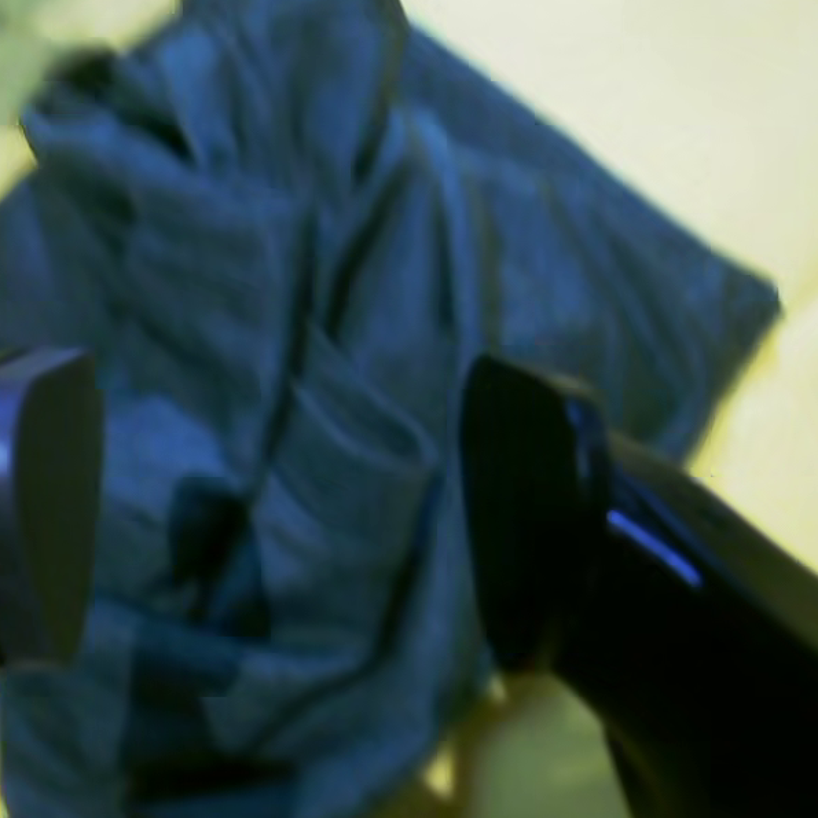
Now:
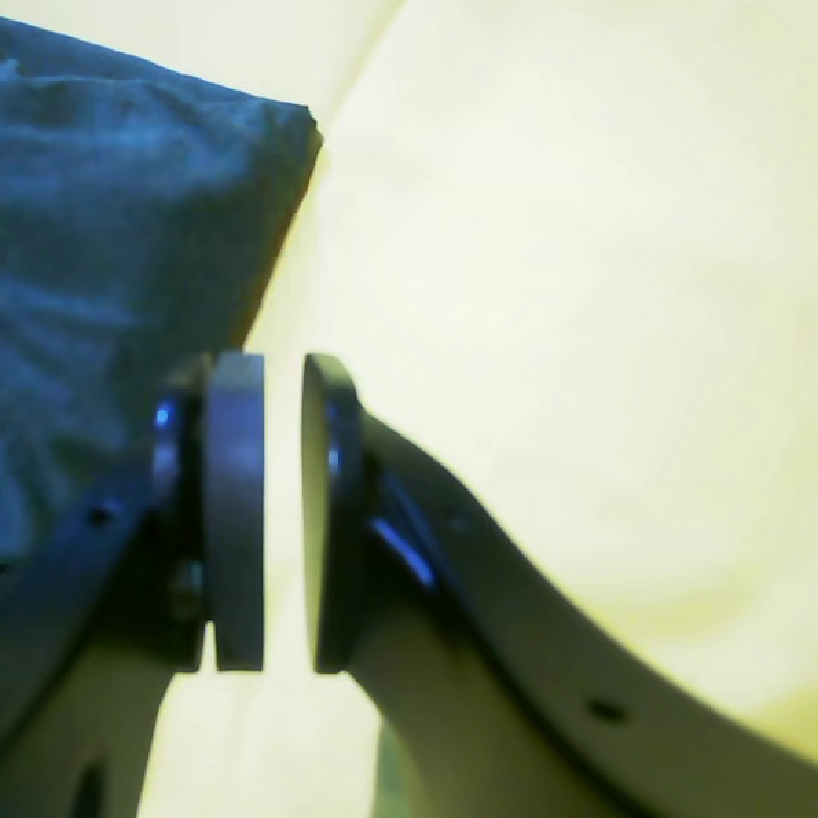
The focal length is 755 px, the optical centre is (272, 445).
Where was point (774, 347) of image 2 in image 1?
out of view
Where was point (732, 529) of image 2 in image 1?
out of view
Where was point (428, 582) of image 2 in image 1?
on the gripper
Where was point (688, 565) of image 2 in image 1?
out of view
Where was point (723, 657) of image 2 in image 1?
out of view
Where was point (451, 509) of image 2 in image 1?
on the gripper
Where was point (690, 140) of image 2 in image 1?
out of view
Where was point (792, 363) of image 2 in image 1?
out of view
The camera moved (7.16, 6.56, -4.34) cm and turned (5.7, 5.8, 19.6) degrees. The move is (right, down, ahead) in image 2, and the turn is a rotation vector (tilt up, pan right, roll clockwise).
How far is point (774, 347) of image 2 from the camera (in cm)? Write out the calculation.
In image 1: out of view, so can't triangulate
Estimated depth ≈ 22.7 cm
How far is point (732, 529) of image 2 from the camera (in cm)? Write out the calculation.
In image 1: out of view, so can't triangulate
Estimated depth ≈ 21.9 cm
